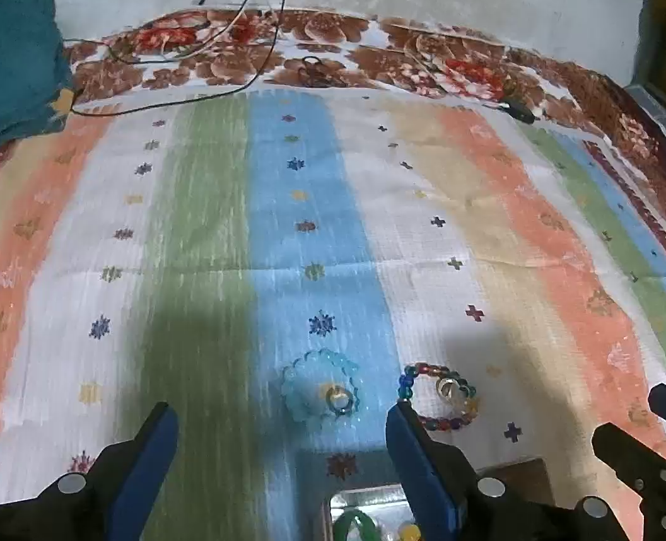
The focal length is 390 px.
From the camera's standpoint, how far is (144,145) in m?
0.459

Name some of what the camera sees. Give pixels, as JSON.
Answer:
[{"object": "multicoloured bead bracelet", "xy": [439, 399]}, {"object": "light blue bracelet", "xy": [320, 393]}]

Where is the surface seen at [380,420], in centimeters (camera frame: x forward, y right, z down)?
(26.6, 3.7, 10.7)

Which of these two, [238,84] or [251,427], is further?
[238,84]

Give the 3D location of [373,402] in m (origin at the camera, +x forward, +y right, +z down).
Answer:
(0.275, 0.031, 0.097)

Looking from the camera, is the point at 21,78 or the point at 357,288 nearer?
the point at 357,288

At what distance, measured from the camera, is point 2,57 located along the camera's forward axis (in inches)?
18.56

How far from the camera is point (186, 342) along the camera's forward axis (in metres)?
0.283

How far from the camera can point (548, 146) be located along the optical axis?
639 millimetres

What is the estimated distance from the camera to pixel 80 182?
1.306ft

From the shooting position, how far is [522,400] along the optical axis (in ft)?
0.941

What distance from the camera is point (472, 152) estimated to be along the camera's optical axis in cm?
54.9

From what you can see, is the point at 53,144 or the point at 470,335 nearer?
the point at 470,335

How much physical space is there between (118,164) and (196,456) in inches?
14.87

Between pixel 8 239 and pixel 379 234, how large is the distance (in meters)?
0.415

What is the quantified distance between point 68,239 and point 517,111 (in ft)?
2.690

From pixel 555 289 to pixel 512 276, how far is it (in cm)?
6.0

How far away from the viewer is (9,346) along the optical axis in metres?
0.245
